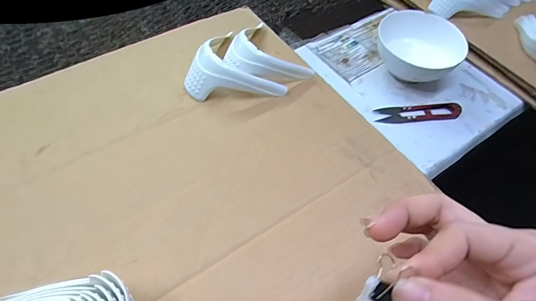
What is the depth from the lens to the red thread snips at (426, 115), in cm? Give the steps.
Opposite edges: (375, 113), (461, 107)
Actual span across the view ≈ 11.6 cm
Span in pixels = sqrt((461 - 375)^2 + (113 - 107)^2) = 86 px
Focal length ≈ 360 px
Depth = focal length * actual span / span in pixels = 360 * 11.6 / 86 = 48.6 cm
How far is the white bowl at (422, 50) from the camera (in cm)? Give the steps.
Opposite edges: (377, 45), (468, 45)
Actual span across the view ≈ 12.8 cm
Span in pixels = 468 - 377 = 91 px
Depth = focal length * actual span / span in pixels = 360 * 12.8 / 91 = 50.6 cm
